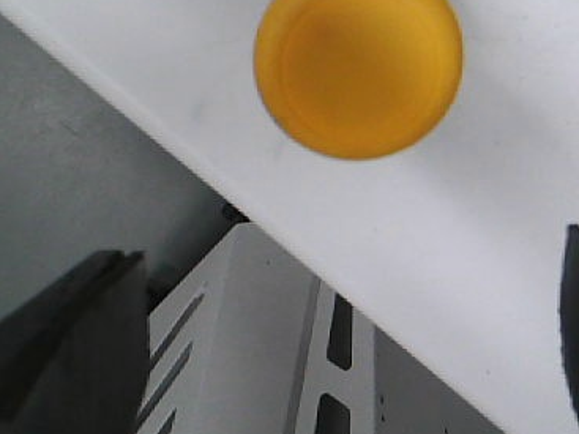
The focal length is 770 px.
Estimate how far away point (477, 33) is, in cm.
21.6
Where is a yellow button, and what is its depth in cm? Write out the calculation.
Pixel: (360, 48)
Edge pixels: (264, 18), (453, 94)
Span in the image = √((453 − 264)² + (94 − 18)²) = 204 px
Actual span ≈ 3.7 cm
Distance = focal length × actual span ÷ span in the image = 770 × 3.7 ÷ 204 = 14.0 cm
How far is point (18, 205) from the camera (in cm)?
109.6
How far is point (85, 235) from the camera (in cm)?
112.0
